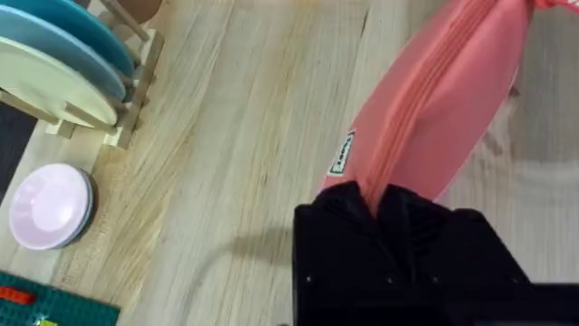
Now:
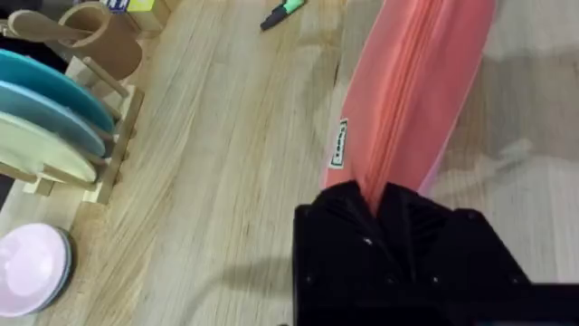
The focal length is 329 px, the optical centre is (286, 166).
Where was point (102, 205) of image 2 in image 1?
[122, 149]
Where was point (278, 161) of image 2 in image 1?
[299, 113]
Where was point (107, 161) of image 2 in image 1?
[127, 106]
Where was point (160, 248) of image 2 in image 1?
[179, 193]
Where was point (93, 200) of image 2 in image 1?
[114, 144]
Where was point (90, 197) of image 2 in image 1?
[111, 141]
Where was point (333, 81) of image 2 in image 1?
[360, 30]
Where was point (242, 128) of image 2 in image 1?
[263, 77]
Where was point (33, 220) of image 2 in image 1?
[55, 161]
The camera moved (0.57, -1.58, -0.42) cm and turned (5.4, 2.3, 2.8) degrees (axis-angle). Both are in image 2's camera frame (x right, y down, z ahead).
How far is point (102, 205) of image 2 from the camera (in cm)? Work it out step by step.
Match in image 1: (122, 149)
Lens distortion: small
With the camera's turn undone = (122, 149) rotated by (-5.4, -2.3, -2.8) degrees = (105, 189)
Parallax in y = 189 − 205 = -16 px
Pixels from centre = 189 − 166 = 23 px
Depth = (focal length × move down − pixels from centre × move ahead) / parallax = (329 × (-1.58) − 23 × (-0.42)) / (-16) = (-519.82 − (-9.66)) / (-16) = -510.16 / (-16) = 31.9 cm
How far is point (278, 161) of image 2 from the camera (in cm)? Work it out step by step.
Match in image 1: (299, 113)
Lens distortion: small
With the camera's turn undone = (299, 113) rotated by (-5.4, -2.3, -2.8) degrees = (284, 144)
Parallax in y = 144 − 161 = -17 px
Pixels from centre = 144 − 166 = -22 px
Depth = (focal length × move down − pixels from centre × move ahead) / parallax = (329 × (-1.58) − (-22) × (-0.42)) / (-17) = (-519.82 − 9.24) / (-17) = -529.06 / (-17) = 31.1 cm
